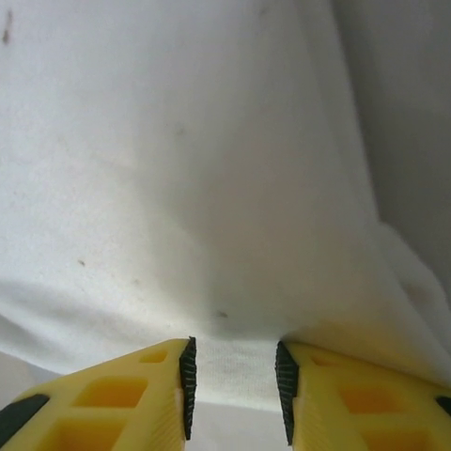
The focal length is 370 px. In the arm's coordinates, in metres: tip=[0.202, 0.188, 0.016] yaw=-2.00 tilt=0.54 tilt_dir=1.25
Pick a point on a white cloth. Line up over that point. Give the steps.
White cloth: at (153, 180)
Where the gripper would land: (255, 338)
Offset right in the image ≈ -0.028 m
Offset up in the image ≈ 0.040 m
Image right, in the arm's axes = (cos(yaw), sin(yaw)) = (cos(-2.00), sin(-2.00)) = (-0.416, -0.909)
Image up, in the arm's axes = (-sin(yaw), cos(yaw)) = (0.909, -0.416)
Move = offset right × image right + offset up × image up = -0.028 × (-0.416, -0.909) + 0.040 × (0.909, -0.416) = (0.048, 0.009) m
Target = tip + move = (0.202, 0.188) + (0.048, 0.009) = (0.250, 0.197) m
Length of the move = √(0.048² + 0.009²) = 0.049 m
Lined up to begin with (within 0.02 m)? 0.049 ≥ 0.02, so no
